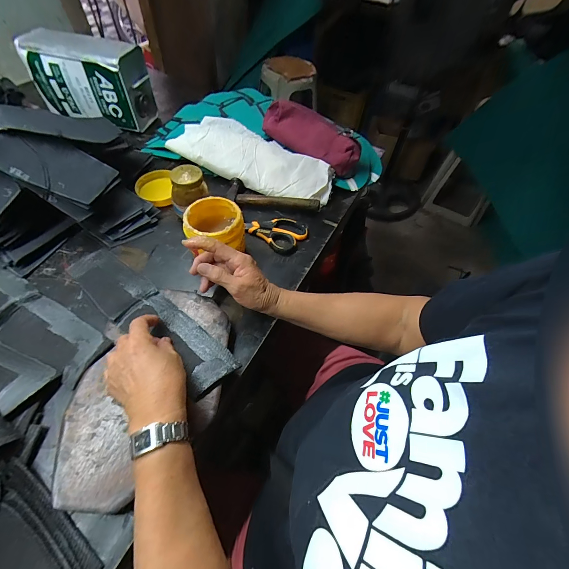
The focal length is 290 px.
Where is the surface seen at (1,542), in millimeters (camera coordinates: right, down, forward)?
(-257, 235, 263)

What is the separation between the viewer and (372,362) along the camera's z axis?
1.824ft

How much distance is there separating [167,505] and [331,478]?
14.1 centimetres

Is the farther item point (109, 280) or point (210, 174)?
point (210, 174)

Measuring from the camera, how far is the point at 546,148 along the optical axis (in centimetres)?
137.3

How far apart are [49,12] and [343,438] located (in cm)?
179.9

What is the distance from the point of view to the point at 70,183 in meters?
0.450

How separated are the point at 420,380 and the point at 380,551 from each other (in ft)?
0.384

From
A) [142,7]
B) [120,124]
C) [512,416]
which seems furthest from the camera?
[142,7]

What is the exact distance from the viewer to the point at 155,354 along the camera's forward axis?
31.3 centimetres

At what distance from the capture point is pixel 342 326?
0.418 m

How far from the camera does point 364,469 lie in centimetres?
24.1

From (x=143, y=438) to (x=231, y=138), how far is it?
1.939 ft

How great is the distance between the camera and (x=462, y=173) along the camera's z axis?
1.482 meters

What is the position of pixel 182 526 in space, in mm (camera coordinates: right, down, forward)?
(-84, 201, 240)

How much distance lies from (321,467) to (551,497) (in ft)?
0.596

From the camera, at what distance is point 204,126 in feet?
2.138

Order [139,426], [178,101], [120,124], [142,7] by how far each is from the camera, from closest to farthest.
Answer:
[139,426] < [120,124] < [178,101] < [142,7]

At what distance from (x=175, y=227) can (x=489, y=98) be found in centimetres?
143.5

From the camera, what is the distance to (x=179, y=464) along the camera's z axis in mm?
264

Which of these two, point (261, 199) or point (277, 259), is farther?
point (261, 199)

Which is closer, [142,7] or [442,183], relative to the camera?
[142,7]

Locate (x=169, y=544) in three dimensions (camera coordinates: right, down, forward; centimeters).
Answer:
(-9.1, 20.6, 22.9)
